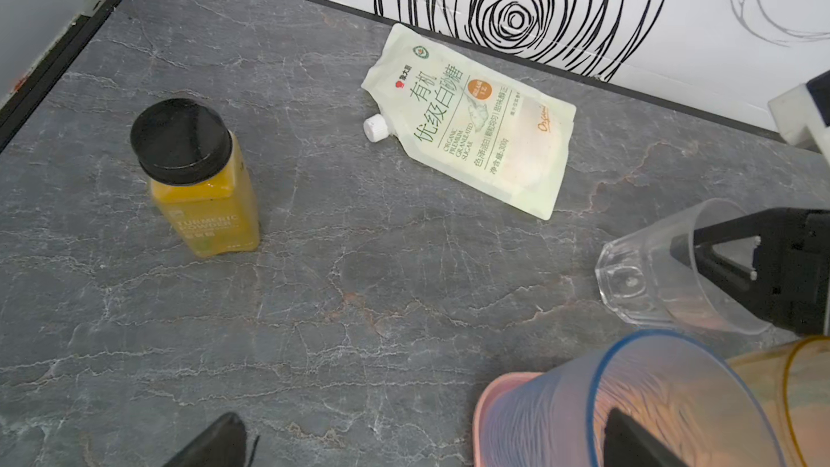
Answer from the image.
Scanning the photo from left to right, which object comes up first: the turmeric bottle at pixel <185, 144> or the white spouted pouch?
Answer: the turmeric bottle
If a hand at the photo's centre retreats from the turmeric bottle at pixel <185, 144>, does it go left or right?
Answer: right
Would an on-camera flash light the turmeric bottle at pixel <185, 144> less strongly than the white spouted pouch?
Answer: no
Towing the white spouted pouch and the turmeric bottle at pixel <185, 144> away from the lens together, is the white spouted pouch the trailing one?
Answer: no
